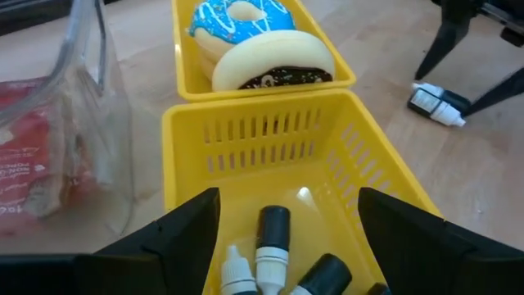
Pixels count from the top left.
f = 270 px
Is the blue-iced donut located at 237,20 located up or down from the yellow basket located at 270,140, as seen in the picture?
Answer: up
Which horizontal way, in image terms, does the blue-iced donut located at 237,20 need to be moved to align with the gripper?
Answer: right
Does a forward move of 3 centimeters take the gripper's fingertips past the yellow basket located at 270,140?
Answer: nope
